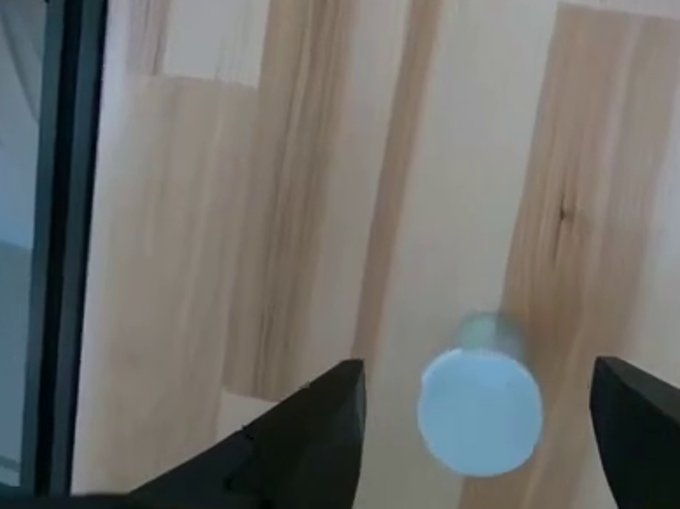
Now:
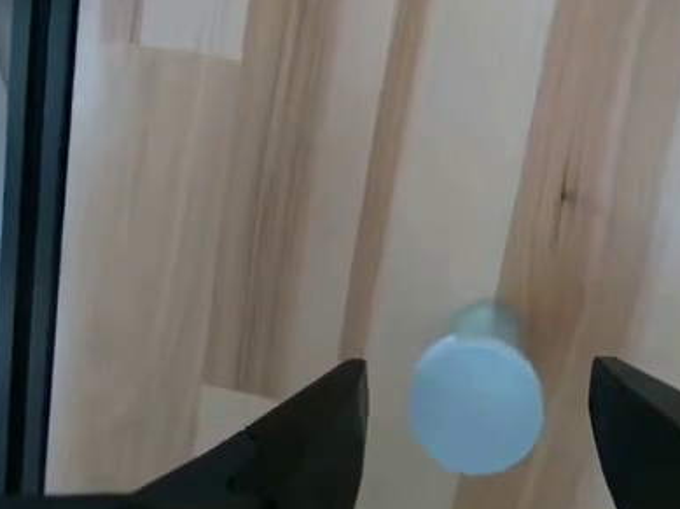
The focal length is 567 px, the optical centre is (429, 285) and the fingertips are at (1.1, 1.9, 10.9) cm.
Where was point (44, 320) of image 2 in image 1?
[72, 329]
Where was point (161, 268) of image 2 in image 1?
[183, 280]
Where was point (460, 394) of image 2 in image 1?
[465, 401]
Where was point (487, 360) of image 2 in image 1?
[490, 369]
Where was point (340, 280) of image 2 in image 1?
[351, 293]
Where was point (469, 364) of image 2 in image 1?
[473, 373]
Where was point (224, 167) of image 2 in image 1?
[243, 186]
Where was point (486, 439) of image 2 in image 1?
[489, 443]
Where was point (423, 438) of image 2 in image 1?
[430, 442]
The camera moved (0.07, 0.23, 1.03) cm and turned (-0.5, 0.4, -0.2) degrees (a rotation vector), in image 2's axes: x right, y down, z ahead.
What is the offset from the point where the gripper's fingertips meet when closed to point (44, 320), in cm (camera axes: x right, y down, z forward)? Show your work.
In image 1: (72, 329)
Lens distortion: small
With the camera's turn undone = (72, 329) rotated by (0.5, -0.4, 0.2) degrees = (67, 323)
Shift in x = 67 - 44 = 23 px
Pixels from centre = 67 - 429 = -362 px
Depth = (focal length * move right - pixels from centre * move ahead) / shift = (567 * 0.07 - (-362) * 1.03) / 23 = (39.69 - (-372.86)) / 23 = 412.55 / 23 = 17.9 cm
Right of the camera: about -12.3 cm
Down from the camera: about 1.1 cm
Offset = (right, down, depth) - fingertips = (-12.3, 1.1, 17.9) - (1.1, 1.9, 10.9) = (-13.4, -0.8, 7.0) cm
Between the fingers? no
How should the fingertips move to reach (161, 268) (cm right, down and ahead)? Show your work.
In image 1: (183, 280)
Lens distortion: small
With the camera's turn undone = (183, 280) rotated by (0.5, -0.4, 0.2) degrees = (178, 274)
Shift in x = 178 - 161 = 17 px
Pixels from centre = 178 - 429 = -251 px
Depth = (focal length * move right - pixels from centre * move ahead) / shift = (567 * 0.07 - (-251) * 1.03) / 17 = (39.69 - (-258.53)) / 17 = 298.22 / 17 = 17.5 cm
Right of the camera = (x - centre x) * depth / focal length = (161 - 429) * 17.5 / 567 = -8.3 cm
Down from the camera = (y - centre y) * depth / focal length = (268 - 285) * 17.5 / 567 = -0.5 cm
Offset = (right, down, depth) - fingertips = (-8.3, -0.5, 17.5) - (1.1, 1.9, 10.9) = (-9.4, -2.4, 6.6) cm
Between the fingers? no
